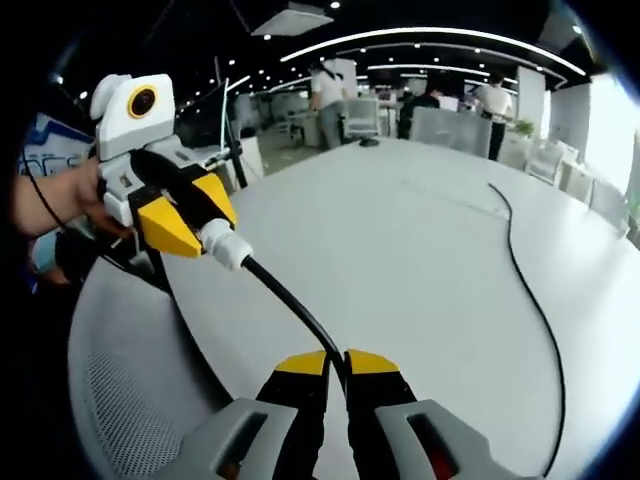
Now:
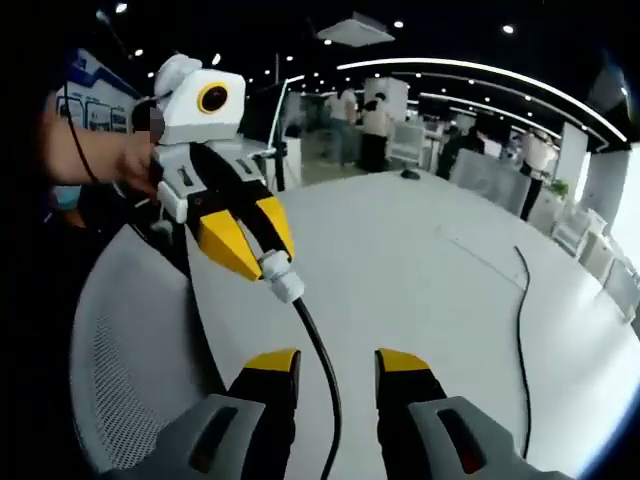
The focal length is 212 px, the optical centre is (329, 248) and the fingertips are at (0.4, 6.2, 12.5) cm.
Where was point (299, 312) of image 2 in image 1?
[257, 275]
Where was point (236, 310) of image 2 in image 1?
[219, 309]
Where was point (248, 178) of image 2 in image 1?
[185, 164]
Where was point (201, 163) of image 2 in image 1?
[139, 164]
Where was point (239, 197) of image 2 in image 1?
[177, 183]
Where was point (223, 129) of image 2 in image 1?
[158, 129]
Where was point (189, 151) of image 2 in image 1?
[129, 159]
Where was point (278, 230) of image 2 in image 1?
[216, 202]
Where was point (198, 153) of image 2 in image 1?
[137, 157]
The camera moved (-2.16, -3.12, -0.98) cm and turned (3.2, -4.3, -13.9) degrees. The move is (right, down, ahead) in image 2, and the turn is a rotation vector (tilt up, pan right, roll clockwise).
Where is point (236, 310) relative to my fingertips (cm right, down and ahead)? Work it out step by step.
Same point in image 1: (219, 309)
Lens distortion: too large to triangulate
Depth by eye ≈ 30.1 cm
Right of the camera ≈ -14.7 cm
Down from the camera ≈ 9.7 cm
Offset = (right, down, depth) − fingertips = (-14.7, 9.7, 30.1) − (0.4, 6.2, 12.5) = (-15.1, 3.5, 17.6) cm
Between the fingers? no
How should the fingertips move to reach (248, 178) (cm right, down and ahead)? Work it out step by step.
Same point in image 1: (185, 164)
Lens distortion: too large to triangulate
Depth by eye ≈ 14.6 cm
Right of the camera ≈ -6.2 cm
Down from the camera ≈ -5.3 cm
Offset = (right, down, depth) − fingertips = (-6.2, -5.3, 14.6) − (0.4, 6.2, 12.5) = (-6.6, -11.5, 2.1) cm
Between the fingers? no
